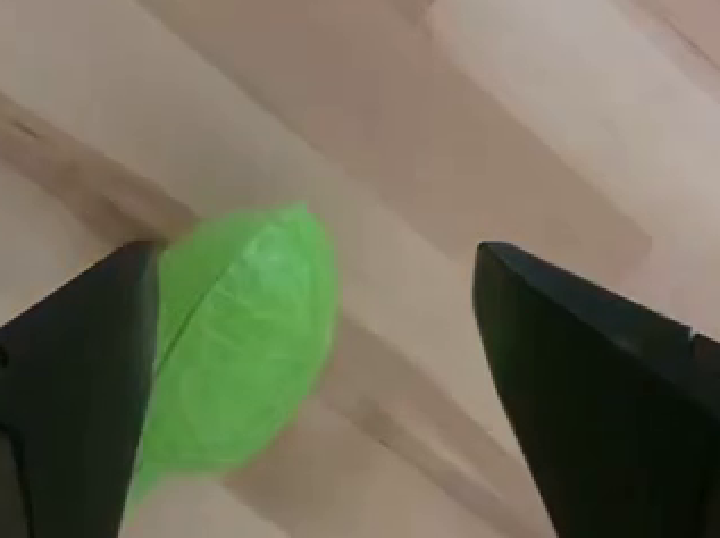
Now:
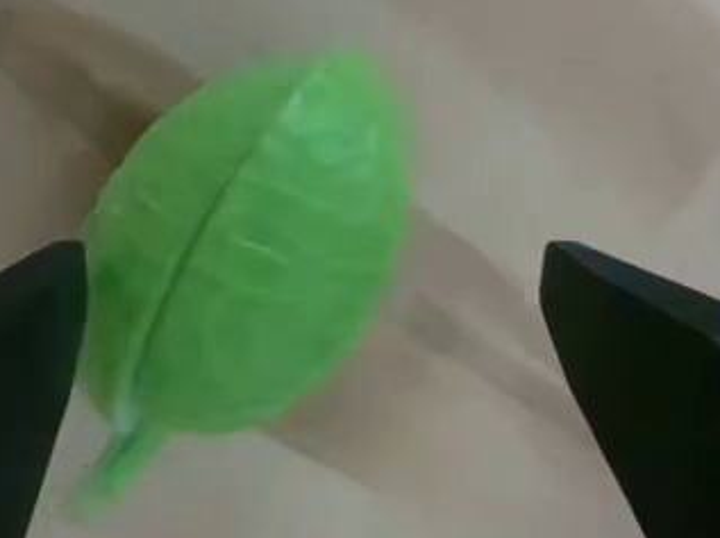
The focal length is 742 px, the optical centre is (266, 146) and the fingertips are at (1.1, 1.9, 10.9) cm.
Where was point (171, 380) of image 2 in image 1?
[161, 423]
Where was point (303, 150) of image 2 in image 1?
[255, 276]
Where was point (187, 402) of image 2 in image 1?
[170, 440]
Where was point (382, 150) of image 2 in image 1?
[312, 279]
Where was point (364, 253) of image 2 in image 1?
[293, 348]
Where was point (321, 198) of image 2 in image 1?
[264, 308]
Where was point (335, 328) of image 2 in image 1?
[275, 399]
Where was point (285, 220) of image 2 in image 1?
[240, 321]
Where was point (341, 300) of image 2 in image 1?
[279, 380]
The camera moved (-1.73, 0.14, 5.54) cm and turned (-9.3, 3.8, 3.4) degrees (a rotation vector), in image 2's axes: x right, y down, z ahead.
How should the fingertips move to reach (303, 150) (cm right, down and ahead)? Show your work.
Same point in image 1: (255, 276)
Lens distortion: small
With the camera's turn undone = (255, 276) rotated by (9.3, -3.8, -3.4) degrees = (210, 156)
Shift in x = 210 - 303 = -93 px
Pixels from centre = 210 - 266 = -56 px
Depth = (focal length · move right - pixels from centre · move ahead) / shift = (742 · (-1.73) - (-56) · 5.54) / (-93) = (-1283.66 - (-310.24)) / (-93) = -973.42 / (-93) = 10.5 cm
Right of the camera = (x - centre x) · depth / focal length = (303 - 266) · 10.5 / 742 = 0.5 cm
Down from the camera = (y - centre y) · depth / focal length = (150 - 146) · 10.5 / 742 = 0.1 cm
From the fingertips = (right, down, depth) - fingertips = (0.5, 0.1, 10.5) - (1.1, 1.9, 10.9) = (-0.6, -1.8, -0.4) cm
If I closed now, would that point be between the fingertips? no
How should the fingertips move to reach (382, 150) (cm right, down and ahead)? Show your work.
Same point in image 1: (312, 279)
Lens distortion: small
With the camera's turn undone = (312, 279) rotated by (9.3, -3.8, -3.4) degrees = (266, 156)
Shift in x = 266 - 382 = -116 px
Pixels from centre = 266 - 266 = 0 px
Depth = (focal length · move right - pixels from centre · move ahead) / shift = (742 · (-1.73) - 0 · 5.54) / (-116) = (-1283.66 - 0) / (-116) = -1283.66 / (-116) = 11.1 cm
Right of the camera = (x - centre x) · depth / focal length = (382 - 266) · 11.1 / 742 = 1.7 cm
Down from the camera = (y - centre y) · depth / focal length = (150 - 146) · 11.1 / 742 = 0.1 cm
From the fingertips = (right, down, depth) - fingertips = (1.7, 0.1, 11.1) - (1.1, 1.9, 10.9) = (0.6, -1.8, 0.2) cm
If I closed now, would that point be between the fingertips? maybe
